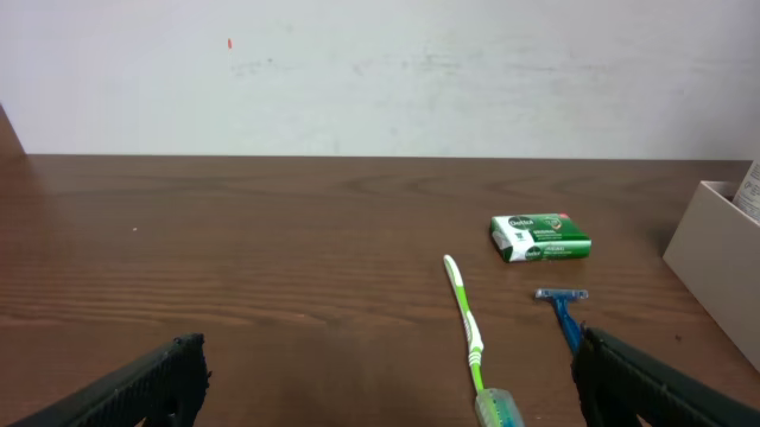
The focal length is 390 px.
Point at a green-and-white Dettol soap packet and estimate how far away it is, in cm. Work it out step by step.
Pixel: (534, 237)
Edges: (494, 239), (585, 234)
Apparent size = sqrt((585 - 494)^2 + (239 - 234)^2) = 91 px
Real size ≈ 9.1 cm
Distance from the camera = focal length * real size / apparent size = 390 * 9.1 / 91 = 39.0 cm
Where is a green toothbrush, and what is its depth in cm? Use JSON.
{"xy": [494, 399], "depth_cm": 25.1}
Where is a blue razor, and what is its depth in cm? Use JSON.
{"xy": [558, 297], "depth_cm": 33.9}
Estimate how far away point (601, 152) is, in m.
0.621
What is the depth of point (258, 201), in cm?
49.1
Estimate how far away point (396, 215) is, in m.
0.468
